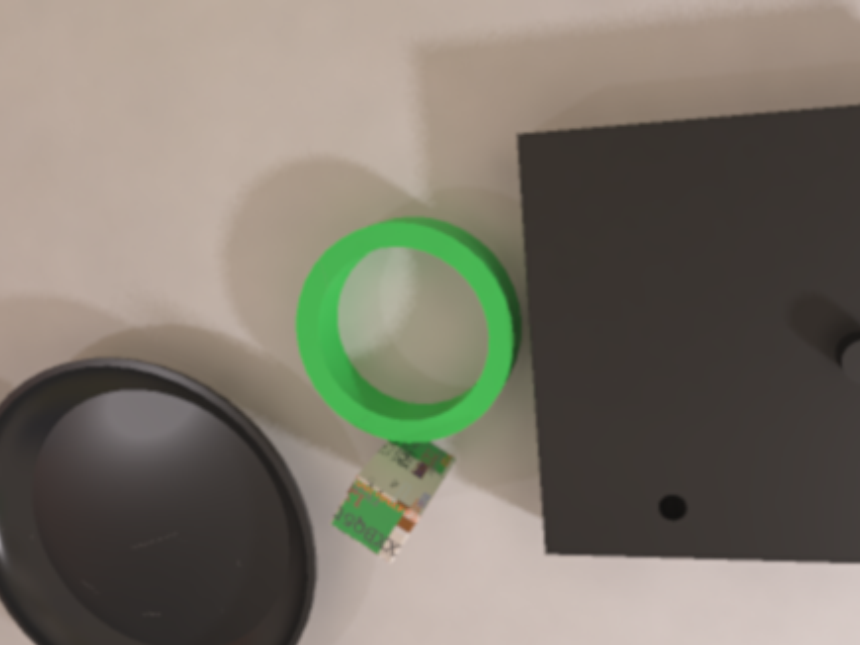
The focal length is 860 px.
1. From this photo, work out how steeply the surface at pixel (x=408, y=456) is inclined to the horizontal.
90°
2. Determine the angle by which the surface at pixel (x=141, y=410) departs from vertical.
90°
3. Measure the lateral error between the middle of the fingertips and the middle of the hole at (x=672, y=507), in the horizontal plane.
7.3 cm
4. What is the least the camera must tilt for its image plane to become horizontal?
20°
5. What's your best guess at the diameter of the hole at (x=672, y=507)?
1.2 cm
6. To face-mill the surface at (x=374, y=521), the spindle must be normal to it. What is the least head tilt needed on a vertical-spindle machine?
0°
